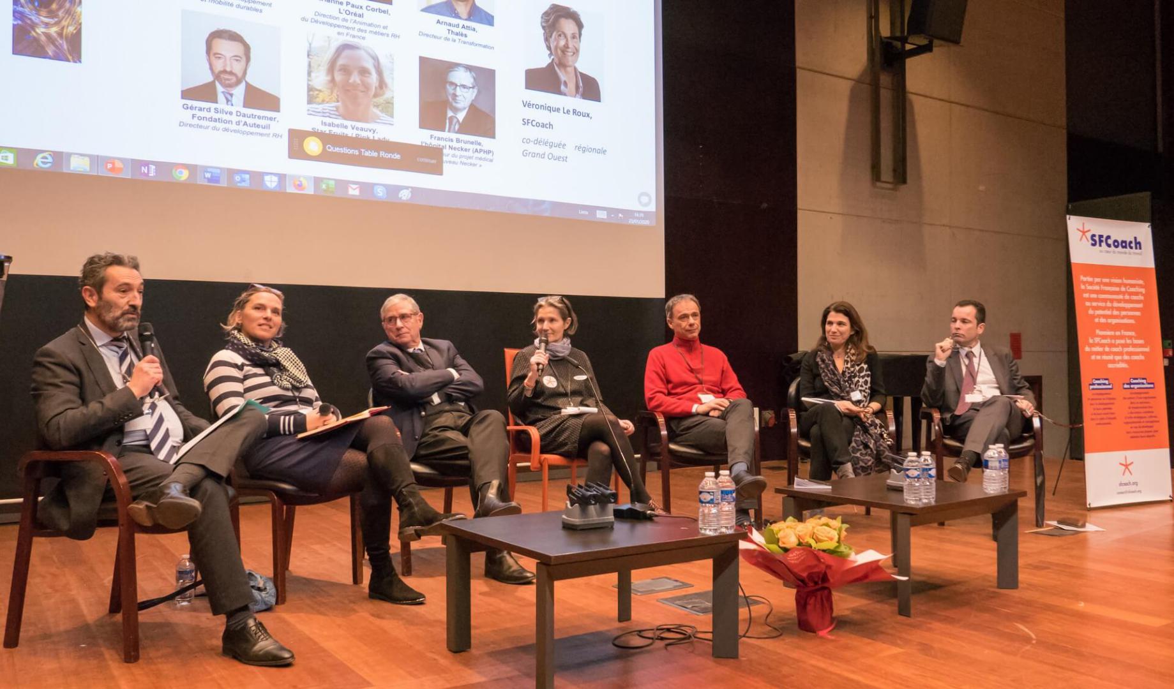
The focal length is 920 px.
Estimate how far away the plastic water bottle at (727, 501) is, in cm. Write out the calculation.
Edges: (725, 470), (728, 533)
Actual size ≈ 16.5 cm
Apparent size = sqrt((728 - 725)^2 + (533 - 470)^2) = 63 px
Distance from the camera = focal length * actual size / apparent size = 920 * 16.5 / 63 = 241.0 cm
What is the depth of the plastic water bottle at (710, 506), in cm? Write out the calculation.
Edges: (708, 471), (709, 535)
Actual size ≈ 16.0 cm
Apparent size = sqrt((709 - 708)^2 + (535 - 471)^2) = 64 px
Distance from the camera = focal length * actual size / apparent size = 920 * 16.0 / 64 = 230.0 cm
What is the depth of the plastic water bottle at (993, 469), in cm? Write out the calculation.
Edges: (990, 444), (995, 493)
Actual size ≈ 17.4 cm
Apparent size = sqrt((995 - 990)^2 + (493 - 444)^2) = 49 px
Distance from the camera = focal length * actual size / apparent size = 920 * 17.4 / 49 = 326.7 cm
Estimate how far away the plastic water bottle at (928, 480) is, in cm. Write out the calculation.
Edges: (927, 451), (929, 504)
Actual size ≈ 16.8 cm
Apparent size = sqrt((929 - 927)^2 + (504 - 451)^2) = 53 px
Distance from the camera = focal length * actual size / apparent size = 920 * 16.8 / 53 = 291.6 cm
